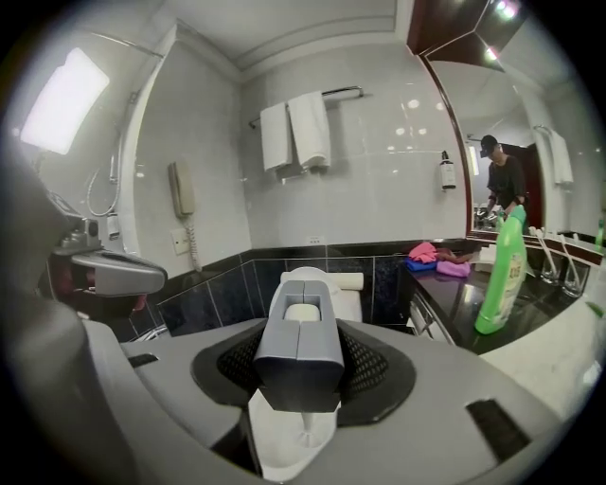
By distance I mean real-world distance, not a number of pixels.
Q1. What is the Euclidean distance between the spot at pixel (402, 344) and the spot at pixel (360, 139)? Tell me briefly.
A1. I get 0.750 m.

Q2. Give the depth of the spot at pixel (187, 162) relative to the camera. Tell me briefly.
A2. 0.452 m from the camera.

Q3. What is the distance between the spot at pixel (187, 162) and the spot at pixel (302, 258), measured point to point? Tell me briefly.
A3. My estimate is 0.699 m.

